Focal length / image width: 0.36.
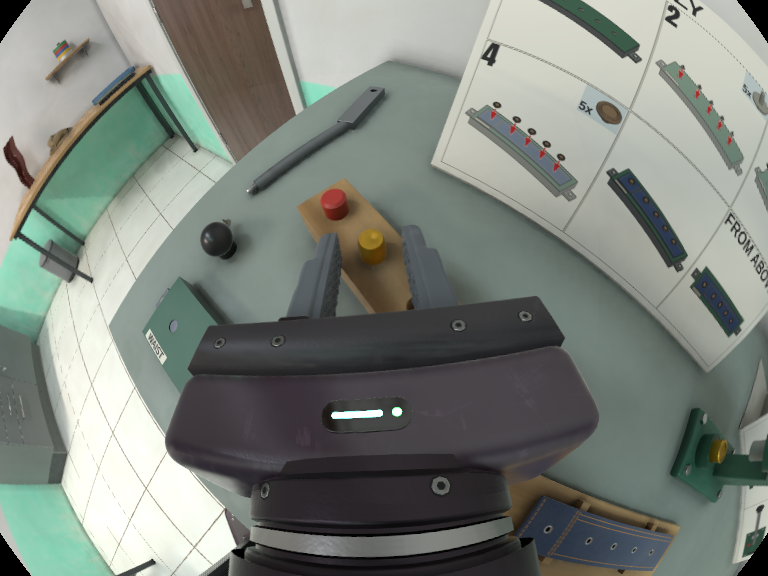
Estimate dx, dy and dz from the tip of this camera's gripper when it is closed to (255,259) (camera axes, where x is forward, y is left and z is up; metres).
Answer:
(0.066, 0.108, -0.001)

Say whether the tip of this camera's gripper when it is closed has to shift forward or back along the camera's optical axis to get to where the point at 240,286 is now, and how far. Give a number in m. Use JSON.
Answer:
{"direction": "forward", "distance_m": 0.057}

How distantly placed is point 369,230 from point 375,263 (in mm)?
21

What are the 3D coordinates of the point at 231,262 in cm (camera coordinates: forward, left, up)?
(22.8, 14.2, 2.4)

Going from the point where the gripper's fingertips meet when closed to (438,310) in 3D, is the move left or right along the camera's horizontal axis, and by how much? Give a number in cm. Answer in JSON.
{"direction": "right", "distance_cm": 2.3}

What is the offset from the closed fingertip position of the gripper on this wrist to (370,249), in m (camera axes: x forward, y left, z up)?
(-0.006, 0.000, -0.004)

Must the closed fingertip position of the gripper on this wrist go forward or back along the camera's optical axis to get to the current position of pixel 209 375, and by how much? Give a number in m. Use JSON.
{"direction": "back", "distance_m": 0.097}

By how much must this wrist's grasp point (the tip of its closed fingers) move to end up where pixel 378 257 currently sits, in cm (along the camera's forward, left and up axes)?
(0.3, -0.4, -0.8)

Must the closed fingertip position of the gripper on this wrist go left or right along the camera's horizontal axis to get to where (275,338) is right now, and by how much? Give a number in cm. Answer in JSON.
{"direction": "left", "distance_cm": 2.3}

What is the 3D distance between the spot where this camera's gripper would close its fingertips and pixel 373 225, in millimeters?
27

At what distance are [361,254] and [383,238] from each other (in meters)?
0.017

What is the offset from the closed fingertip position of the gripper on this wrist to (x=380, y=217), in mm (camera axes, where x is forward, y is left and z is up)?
(24, -5, 22)

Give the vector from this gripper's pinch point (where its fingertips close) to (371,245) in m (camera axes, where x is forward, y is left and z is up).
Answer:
(-0.005, 0.000, -0.002)

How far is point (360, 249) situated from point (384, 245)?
0.014m

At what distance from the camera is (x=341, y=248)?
0.583 feet

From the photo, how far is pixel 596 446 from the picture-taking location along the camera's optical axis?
0.152m

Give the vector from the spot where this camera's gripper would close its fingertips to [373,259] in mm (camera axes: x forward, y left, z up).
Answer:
(3, -1, -9)

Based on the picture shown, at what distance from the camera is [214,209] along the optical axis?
254mm

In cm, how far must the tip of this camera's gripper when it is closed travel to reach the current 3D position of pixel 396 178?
12.2

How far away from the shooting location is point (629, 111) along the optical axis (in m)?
0.123
